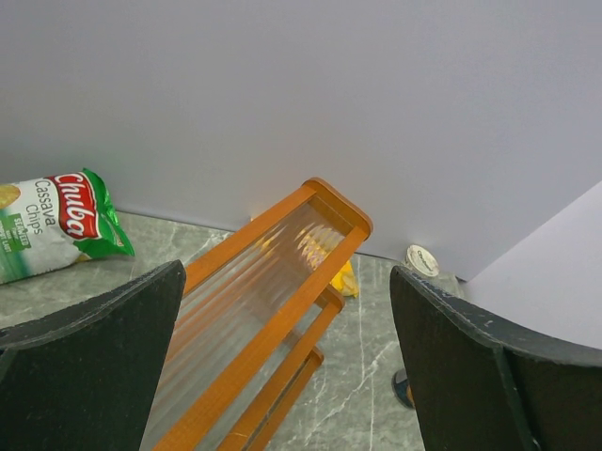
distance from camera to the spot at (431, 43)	53.6 cm
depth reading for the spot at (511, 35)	53.8 cm
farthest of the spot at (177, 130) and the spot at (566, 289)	the spot at (566, 289)
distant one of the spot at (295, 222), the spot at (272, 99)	the spot at (272, 99)
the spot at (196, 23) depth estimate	47.4 cm
